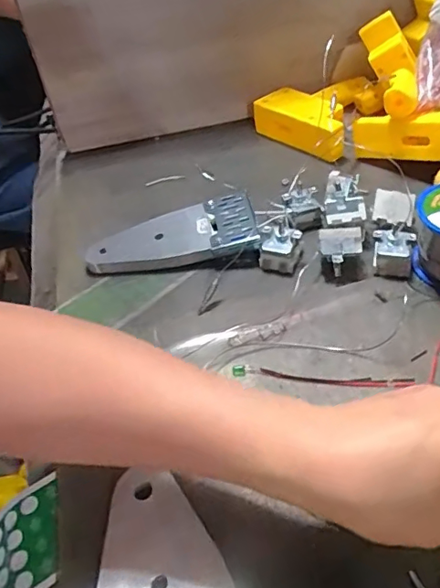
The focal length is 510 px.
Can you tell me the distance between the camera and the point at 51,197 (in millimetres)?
596

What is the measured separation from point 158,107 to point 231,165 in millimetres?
136

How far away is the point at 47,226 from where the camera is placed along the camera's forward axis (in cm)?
58.0

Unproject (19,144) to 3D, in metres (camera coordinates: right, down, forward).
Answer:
(-0.360, -0.273, 0.932)

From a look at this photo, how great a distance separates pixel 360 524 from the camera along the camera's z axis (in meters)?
0.223

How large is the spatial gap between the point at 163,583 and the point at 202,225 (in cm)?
29.1

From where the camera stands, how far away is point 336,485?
219 millimetres

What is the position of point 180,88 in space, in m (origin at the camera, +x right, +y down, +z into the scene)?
(-0.050, -0.259, 0.621)

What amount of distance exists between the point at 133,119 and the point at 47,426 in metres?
0.471

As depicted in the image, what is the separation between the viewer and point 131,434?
0.250 meters

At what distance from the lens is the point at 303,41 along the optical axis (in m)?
0.602

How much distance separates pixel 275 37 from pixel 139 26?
170 millimetres

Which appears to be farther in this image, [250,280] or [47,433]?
[250,280]

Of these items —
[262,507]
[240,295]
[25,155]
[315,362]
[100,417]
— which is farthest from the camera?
[25,155]

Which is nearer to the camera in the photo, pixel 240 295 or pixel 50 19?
pixel 240 295

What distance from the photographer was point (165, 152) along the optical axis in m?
0.618

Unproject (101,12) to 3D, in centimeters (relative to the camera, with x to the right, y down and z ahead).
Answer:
(-12.3, -29.3, 51.2)

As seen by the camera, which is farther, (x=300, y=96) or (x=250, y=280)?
(x=300, y=96)

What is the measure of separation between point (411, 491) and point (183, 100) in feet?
1.781

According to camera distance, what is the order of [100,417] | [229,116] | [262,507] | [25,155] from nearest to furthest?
[100,417]
[262,507]
[229,116]
[25,155]

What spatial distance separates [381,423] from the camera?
230 mm

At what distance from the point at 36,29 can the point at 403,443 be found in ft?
1.733

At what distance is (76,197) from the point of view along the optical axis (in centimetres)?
58.7
